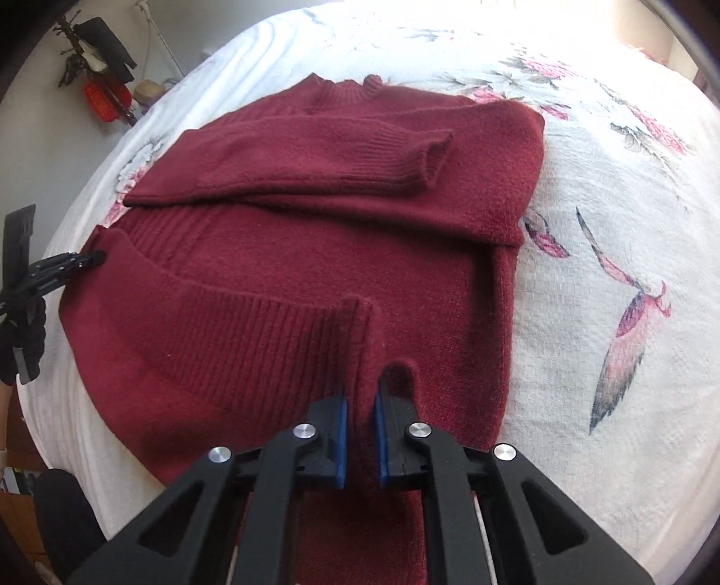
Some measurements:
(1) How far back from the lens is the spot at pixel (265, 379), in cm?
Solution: Estimated at 13.8 cm.
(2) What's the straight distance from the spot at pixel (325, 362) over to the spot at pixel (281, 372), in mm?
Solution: They're about 25 mm apart.
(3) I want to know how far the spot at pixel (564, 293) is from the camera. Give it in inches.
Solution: Roughly 5.1 in from the viewpoint.
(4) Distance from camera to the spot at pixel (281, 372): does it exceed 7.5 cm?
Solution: yes
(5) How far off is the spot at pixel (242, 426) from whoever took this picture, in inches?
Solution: Looks like 5.2 in.
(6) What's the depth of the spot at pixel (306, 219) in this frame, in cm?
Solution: The spot at pixel (306, 219) sits about 19.1 cm away.
